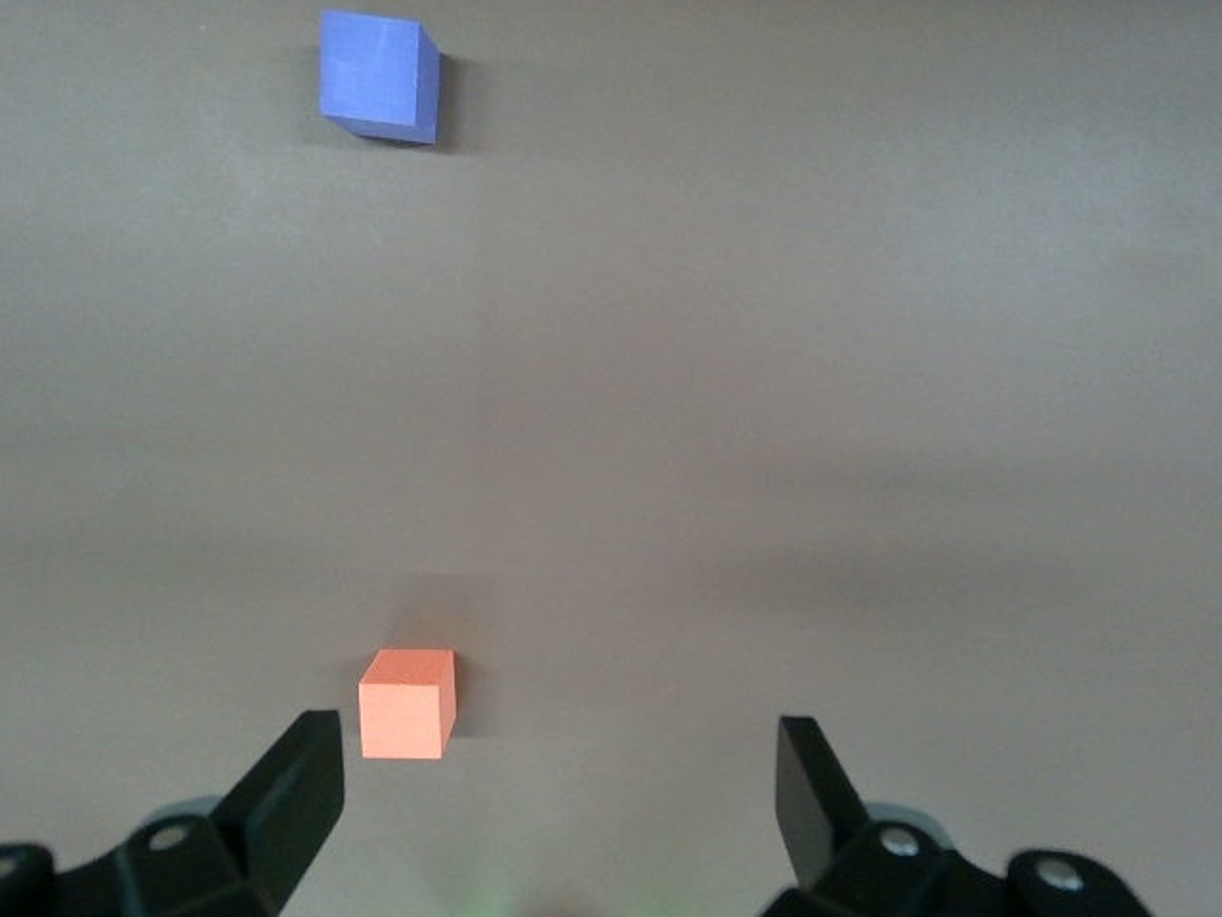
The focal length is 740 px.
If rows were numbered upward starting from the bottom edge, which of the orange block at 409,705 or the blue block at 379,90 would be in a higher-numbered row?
the blue block

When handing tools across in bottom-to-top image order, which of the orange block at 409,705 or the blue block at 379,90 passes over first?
the orange block

